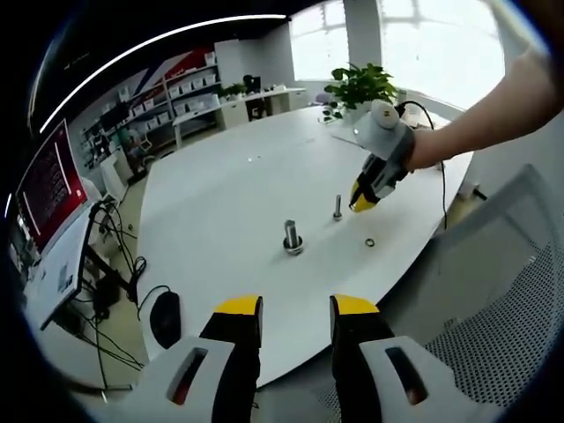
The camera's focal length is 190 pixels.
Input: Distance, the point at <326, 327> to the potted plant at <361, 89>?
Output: 40.7 inches
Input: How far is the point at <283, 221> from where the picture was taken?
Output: 15.8 inches
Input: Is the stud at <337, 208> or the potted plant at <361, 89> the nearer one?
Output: the stud
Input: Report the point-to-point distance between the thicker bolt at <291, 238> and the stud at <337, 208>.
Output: 4.9 inches
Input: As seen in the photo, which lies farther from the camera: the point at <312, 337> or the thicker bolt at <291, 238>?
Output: the thicker bolt at <291, 238>
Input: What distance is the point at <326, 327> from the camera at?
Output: 9.2 inches
